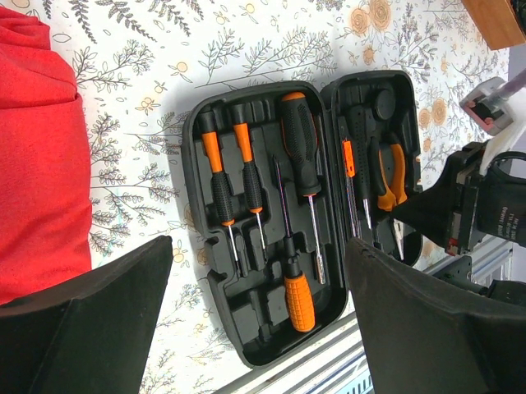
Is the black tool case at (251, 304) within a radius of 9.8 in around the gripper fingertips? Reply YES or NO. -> YES
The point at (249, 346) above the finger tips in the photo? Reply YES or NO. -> NO
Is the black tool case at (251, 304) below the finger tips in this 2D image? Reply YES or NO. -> YES
